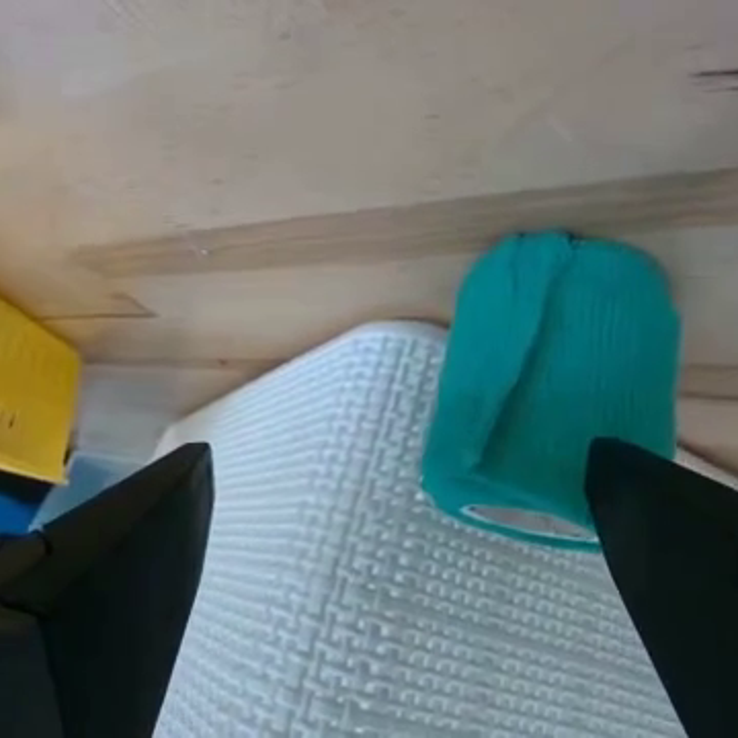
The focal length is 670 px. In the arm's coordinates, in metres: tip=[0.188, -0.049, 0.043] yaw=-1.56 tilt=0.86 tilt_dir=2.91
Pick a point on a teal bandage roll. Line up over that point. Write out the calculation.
Teal bandage roll: at (552, 380)
Spot straight below the gripper: (485, 201)
Gap right in the image ~ 0.020 m
Gap up in the image ~ -0.006 m
Image right, in the arm's axes = (cos(yaw), sin(yaw)) = (cos(-1.56), sin(-1.56)) = (0.011, -1.000)
Image up, in the arm's axes = (-sin(yaw), cos(yaw)) = (1.000, 0.011)
Move = gap right * image right + gap up * image up = 0.020 * (0.011, -1.000) + (-0.006) * (1.000, 0.011) = (-0.006, -0.020) m
New position = tip + move = (0.188, -0.049) + (-0.006, -0.020) = (0.182, -0.069) m
Length of the move = sqrt((-0.006)**2 + (-0.020)**2) = 0.021 m
Lined up before moving (within 0.02 m)? 0.021 >= 0.02, so no
